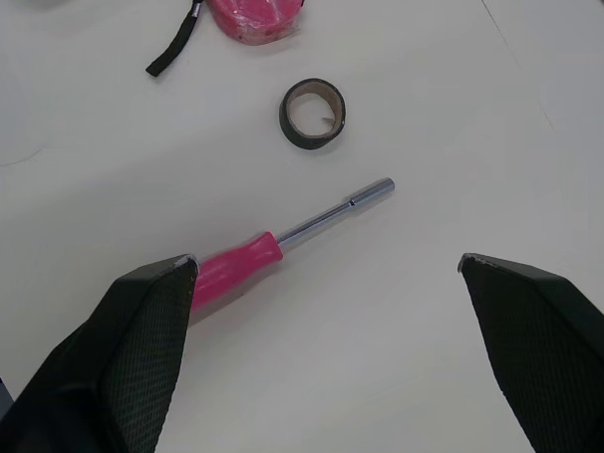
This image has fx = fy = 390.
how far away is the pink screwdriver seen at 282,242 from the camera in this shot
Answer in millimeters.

224mm

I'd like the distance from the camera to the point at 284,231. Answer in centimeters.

23.1cm

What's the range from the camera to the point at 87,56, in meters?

0.214m

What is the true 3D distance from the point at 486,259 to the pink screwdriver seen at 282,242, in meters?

0.142m

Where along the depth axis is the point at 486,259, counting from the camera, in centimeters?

9.4cm

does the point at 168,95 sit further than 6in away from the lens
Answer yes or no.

Yes

